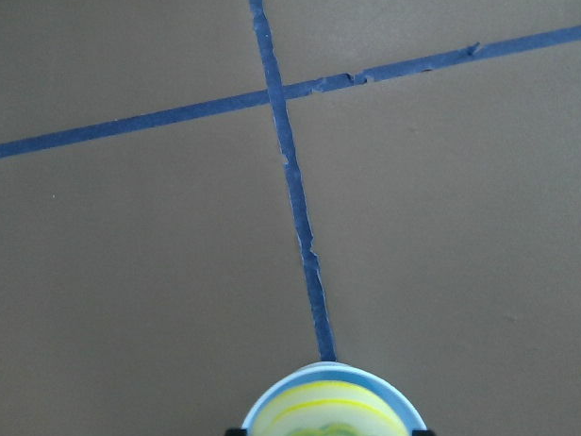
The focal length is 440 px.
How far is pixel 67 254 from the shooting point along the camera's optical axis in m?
0.271

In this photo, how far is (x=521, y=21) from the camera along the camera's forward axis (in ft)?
0.927

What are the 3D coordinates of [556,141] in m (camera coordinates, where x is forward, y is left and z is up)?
(0.268, -0.164, 0.048)

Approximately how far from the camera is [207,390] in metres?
0.254

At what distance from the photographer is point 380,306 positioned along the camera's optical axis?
257 mm

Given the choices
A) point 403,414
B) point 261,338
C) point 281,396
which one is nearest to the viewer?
point 281,396

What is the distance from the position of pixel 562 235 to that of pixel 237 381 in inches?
8.29

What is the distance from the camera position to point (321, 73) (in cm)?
28.2

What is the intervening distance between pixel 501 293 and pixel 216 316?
0.551 ft

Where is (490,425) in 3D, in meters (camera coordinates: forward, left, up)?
(0.243, -0.112, -0.116)

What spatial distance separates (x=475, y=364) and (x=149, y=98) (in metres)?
0.258

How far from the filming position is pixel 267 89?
282 mm

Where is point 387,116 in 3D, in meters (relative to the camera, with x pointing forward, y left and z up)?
(0.275, -0.061, 0.064)

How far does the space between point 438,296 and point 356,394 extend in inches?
4.84

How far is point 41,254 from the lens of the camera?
0.890 feet

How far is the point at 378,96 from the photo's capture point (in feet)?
0.911

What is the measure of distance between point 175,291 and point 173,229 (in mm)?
38

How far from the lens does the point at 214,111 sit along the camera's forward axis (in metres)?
0.281

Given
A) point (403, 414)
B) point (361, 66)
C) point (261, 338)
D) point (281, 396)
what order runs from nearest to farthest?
point (281, 396), point (403, 414), point (261, 338), point (361, 66)

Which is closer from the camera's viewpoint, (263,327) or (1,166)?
(263,327)

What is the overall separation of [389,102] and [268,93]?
7.8 cm

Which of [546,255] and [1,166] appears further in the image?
[1,166]

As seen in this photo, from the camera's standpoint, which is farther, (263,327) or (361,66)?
(361,66)
